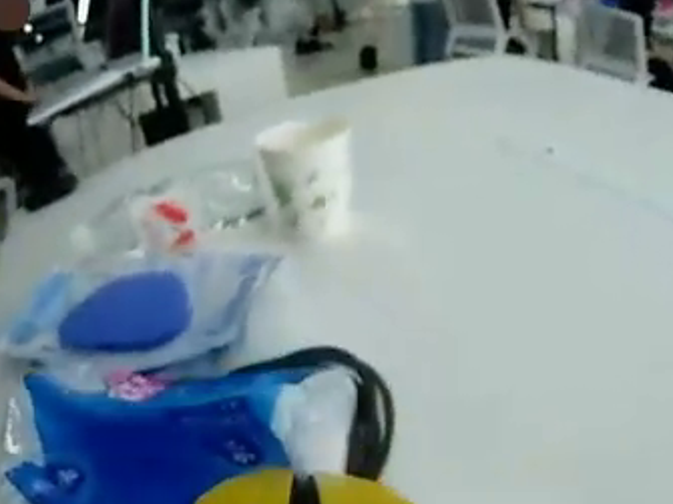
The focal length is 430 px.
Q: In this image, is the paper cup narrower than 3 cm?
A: No.
